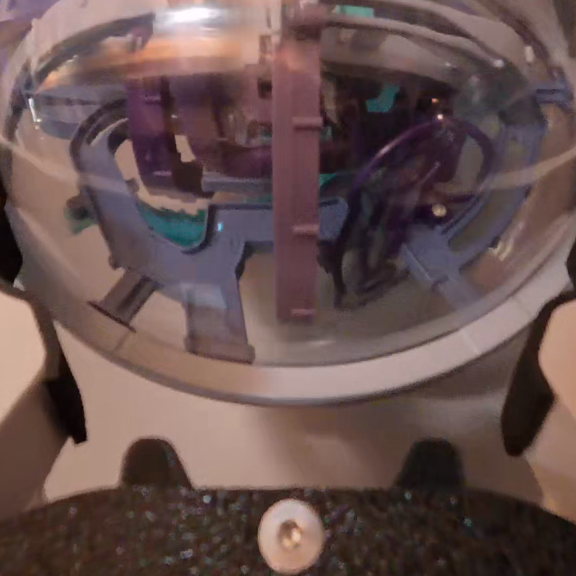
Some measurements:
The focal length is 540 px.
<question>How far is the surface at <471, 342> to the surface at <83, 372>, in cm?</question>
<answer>17.9 cm</answer>
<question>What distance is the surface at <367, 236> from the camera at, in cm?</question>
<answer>9.7 cm</answer>
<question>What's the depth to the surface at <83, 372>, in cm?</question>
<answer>24.1 cm</answer>
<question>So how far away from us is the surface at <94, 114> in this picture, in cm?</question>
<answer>9.2 cm</answer>
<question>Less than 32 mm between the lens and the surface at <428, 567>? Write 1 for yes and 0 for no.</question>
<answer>0</answer>
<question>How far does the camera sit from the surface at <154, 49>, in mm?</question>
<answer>86 mm</answer>
